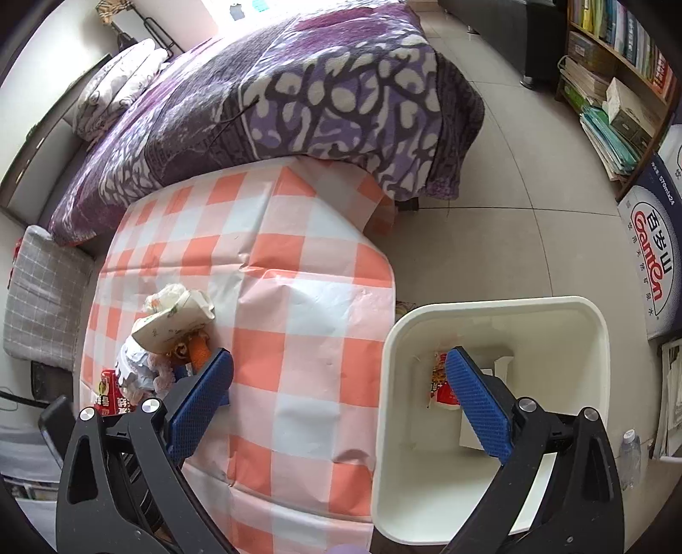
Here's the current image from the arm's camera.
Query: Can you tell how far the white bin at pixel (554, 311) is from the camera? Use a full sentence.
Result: The white bin at pixel (554, 311) lies at roughly 17.9 cm from the camera.
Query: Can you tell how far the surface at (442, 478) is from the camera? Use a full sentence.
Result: The surface at (442, 478) lies at roughly 28.1 cm from the camera.
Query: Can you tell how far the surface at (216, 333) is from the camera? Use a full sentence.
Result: The surface at (216, 333) lies at roughly 25.3 cm from the camera.
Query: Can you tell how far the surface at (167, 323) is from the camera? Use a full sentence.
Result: The surface at (167, 323) lies at roughly 20.9 cm from the camera.
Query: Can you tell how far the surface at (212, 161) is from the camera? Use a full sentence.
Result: The surface at (212, 161) lies at roughly 37.9 cm from the camera.
